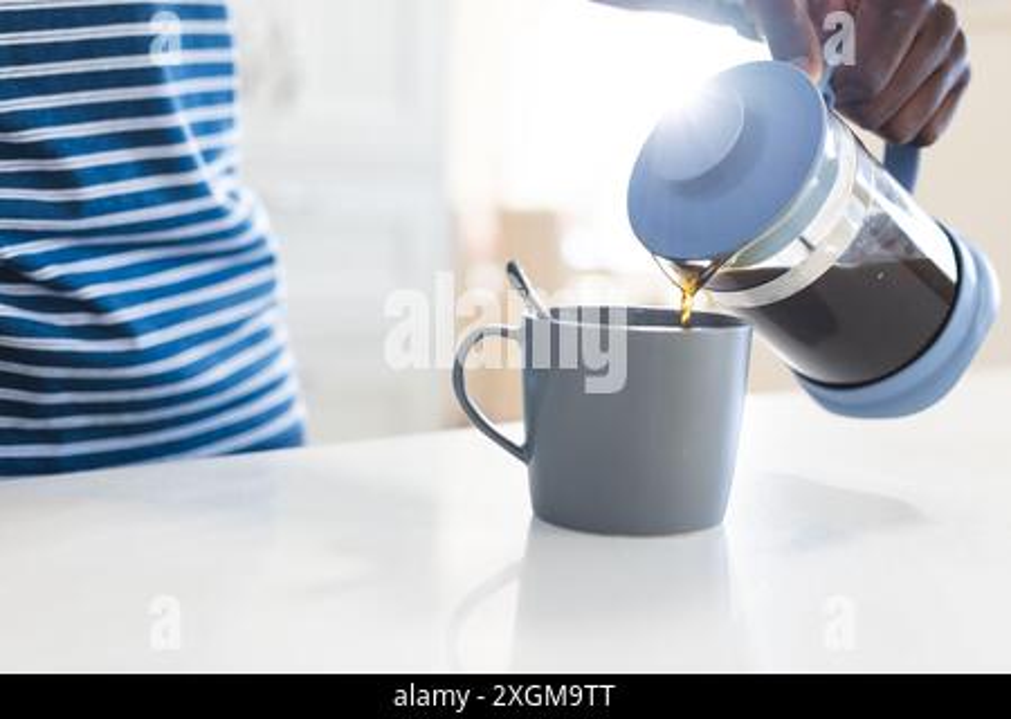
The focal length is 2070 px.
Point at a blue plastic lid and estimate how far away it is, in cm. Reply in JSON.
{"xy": [729, 162], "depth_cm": 80.2}
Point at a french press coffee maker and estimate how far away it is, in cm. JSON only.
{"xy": [814, 243], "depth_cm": 83.0}
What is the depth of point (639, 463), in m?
0.83
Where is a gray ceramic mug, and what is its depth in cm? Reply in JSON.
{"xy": [625, 416], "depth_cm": 82.7}
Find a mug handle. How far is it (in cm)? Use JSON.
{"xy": [466, 396], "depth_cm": 87.6}
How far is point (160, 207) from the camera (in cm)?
104.4
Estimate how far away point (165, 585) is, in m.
0.76
